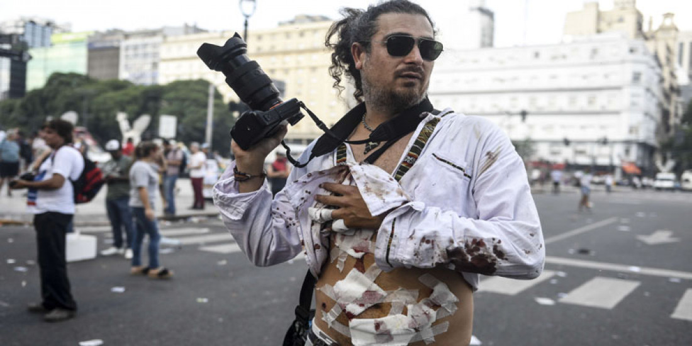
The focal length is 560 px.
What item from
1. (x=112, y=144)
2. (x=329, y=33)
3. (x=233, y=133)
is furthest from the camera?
(x=112, y=144)

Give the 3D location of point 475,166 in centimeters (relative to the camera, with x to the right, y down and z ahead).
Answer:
(38, -2, 166)

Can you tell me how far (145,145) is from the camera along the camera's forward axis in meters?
7.54

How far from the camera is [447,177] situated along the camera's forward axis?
1633mm

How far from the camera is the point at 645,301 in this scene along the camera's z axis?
6.61 m

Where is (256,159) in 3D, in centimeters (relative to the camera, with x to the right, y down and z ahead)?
(-29, -4, 183)

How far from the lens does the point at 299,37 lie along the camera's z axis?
52.1 ft

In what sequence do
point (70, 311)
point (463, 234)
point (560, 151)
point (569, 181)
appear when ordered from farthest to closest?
point (560, 151) > point (569, 181) > point (70, 311) > point (463, 234)

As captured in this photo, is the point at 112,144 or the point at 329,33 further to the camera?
the point at 112,144

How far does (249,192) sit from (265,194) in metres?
0.06

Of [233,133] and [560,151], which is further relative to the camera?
[560,151]

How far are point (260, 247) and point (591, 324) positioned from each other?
4648 mm

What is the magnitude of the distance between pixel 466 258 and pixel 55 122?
5.11 metres

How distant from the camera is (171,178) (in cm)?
1384

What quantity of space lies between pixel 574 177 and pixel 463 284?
58.2m

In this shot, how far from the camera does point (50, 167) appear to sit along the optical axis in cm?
537

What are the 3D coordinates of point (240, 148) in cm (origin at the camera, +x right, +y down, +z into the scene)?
(-34, -8, 183)

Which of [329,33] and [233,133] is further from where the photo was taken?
[329,33]

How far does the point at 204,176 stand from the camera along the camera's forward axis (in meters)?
16.1

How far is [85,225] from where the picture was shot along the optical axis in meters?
11.7

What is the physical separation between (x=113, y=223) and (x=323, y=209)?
775cm

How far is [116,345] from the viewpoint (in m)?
4.50

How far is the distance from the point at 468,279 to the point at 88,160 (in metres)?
5.31
